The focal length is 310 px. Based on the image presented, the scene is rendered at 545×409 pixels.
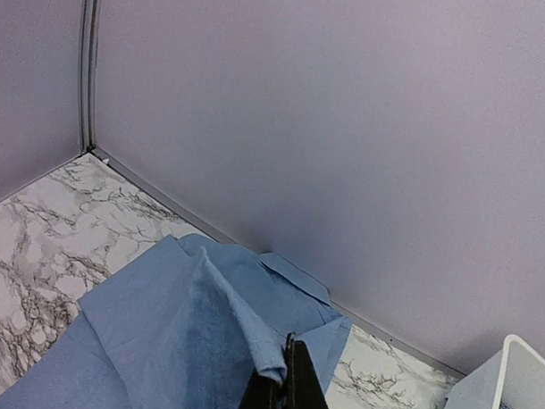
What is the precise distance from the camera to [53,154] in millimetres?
584

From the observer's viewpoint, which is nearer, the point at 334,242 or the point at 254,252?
the point at 334,242

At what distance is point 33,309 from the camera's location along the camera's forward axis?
33.9 cm

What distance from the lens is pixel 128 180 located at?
602 millimetres

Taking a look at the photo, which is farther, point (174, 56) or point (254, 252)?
point (254, 252)

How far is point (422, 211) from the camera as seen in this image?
387mm

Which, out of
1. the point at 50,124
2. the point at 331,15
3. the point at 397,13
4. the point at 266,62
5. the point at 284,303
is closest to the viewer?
the point at 397,13

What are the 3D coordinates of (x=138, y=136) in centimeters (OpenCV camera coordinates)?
(-27.2, -14.0, 57.8)

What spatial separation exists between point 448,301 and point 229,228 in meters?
0.412

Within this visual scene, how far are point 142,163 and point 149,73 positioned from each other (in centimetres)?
20.0

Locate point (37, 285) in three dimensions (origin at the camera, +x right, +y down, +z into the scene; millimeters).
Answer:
(-363, 125, 369)

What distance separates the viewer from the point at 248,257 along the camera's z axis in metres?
0.514

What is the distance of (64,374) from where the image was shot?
29.6cm

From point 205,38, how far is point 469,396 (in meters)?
0.678

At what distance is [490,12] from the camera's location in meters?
0.232

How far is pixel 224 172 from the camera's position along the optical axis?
1.692 ft

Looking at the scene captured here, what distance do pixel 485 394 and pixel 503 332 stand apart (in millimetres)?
152

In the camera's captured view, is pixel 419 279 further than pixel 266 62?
Yes

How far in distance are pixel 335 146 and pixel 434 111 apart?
140 mm

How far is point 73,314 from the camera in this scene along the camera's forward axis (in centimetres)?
36.3

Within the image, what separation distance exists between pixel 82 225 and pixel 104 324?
209 millimetres

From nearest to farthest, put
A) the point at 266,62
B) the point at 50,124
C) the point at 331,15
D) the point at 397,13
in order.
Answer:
the point at 397,13, the point at 331,15, the point at 266,62, the point at 50,124

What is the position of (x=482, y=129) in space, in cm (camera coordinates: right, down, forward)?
(25.0, -9.0, 30.0)
